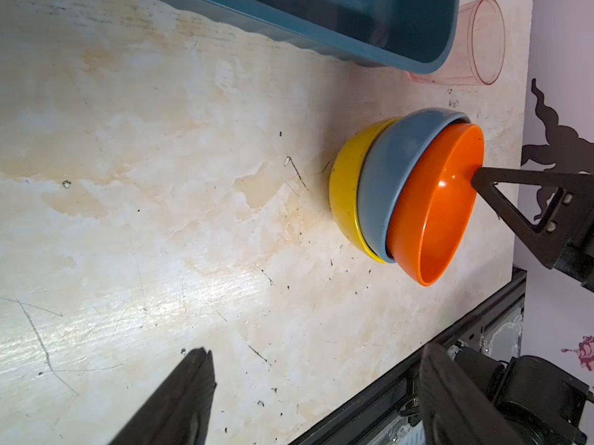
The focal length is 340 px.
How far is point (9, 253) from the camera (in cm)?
16.5
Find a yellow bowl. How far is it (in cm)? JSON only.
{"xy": [343, 184], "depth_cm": 25.1}
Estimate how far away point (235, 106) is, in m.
0.236
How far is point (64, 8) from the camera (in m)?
0.170
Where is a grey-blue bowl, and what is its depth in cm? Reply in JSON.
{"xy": [396, 150], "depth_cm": 21.9}
